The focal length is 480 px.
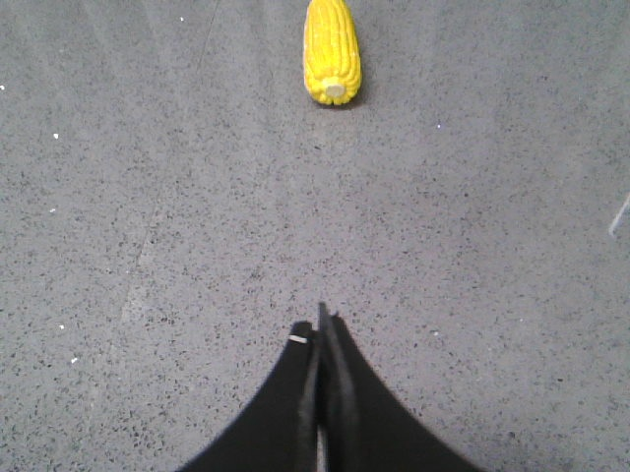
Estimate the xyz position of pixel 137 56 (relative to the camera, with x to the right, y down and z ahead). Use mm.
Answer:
(-182, -175, 510)

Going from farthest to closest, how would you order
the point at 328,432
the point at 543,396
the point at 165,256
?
the point at 165,256 > the point at 543,396 > the point at 328,432

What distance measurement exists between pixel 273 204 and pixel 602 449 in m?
0.25

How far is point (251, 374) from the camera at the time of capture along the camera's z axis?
287 millimetres

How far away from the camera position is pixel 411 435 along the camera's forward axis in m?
0.07

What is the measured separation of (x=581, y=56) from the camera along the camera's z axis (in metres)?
0.47

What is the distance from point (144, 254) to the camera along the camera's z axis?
345 millimetres

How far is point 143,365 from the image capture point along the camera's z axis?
0.962 feet

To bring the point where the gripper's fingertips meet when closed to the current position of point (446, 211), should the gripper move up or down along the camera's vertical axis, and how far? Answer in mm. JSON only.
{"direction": "up", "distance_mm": 41}

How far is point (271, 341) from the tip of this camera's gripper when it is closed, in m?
0.19

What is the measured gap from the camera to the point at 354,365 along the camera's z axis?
0.09 meters

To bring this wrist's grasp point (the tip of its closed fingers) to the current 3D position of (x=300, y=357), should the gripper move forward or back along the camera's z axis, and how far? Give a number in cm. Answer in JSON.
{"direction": "back", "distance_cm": 2.3}

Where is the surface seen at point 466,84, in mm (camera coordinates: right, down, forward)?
(144, -131, 455)

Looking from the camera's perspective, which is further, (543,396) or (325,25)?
(325,25)

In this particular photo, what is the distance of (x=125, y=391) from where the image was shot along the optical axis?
28.4 cm

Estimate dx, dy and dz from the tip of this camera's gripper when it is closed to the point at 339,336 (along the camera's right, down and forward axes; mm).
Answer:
(3, -8, -14)

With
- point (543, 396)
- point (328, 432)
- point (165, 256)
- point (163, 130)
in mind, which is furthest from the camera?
point (163, 130)

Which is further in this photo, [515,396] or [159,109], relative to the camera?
[159,109]

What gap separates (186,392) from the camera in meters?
0.28

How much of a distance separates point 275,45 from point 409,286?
31.6 centimetres

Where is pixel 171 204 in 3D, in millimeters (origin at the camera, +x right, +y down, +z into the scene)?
(-108, -16, 375)

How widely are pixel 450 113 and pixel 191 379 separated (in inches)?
12.00

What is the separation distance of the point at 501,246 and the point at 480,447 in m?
0.14

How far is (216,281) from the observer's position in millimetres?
328

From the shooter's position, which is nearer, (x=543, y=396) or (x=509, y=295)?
(x=543, y=396)

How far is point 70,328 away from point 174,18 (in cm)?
39.1
